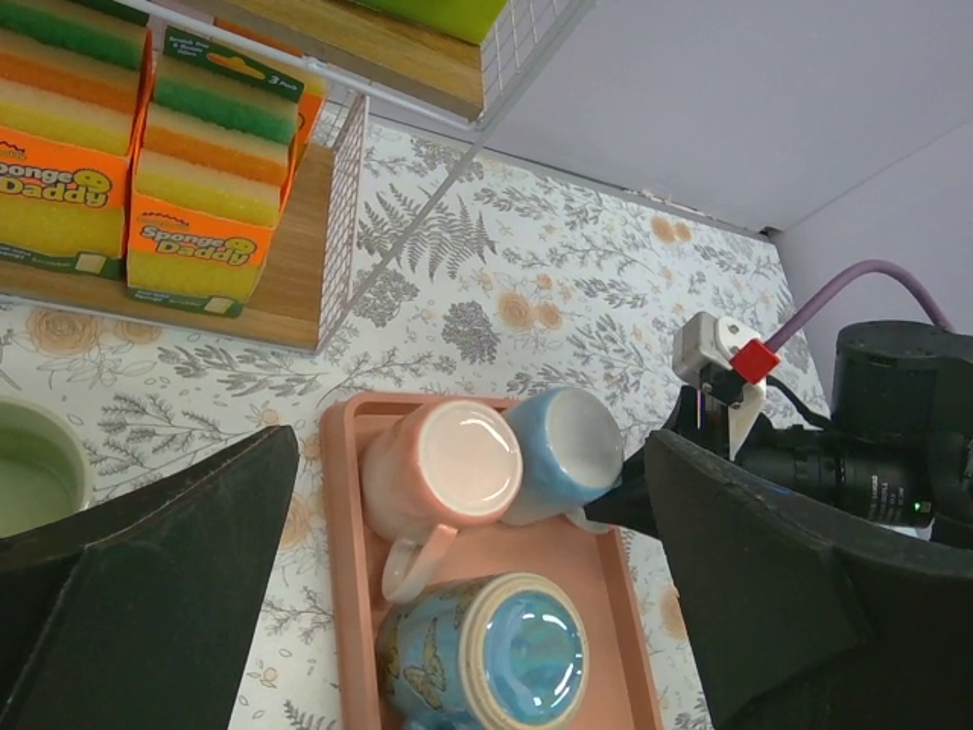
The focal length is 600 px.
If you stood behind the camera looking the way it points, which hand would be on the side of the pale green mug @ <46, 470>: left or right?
left

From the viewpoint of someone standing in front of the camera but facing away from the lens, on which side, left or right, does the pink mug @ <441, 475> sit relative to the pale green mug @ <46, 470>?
right

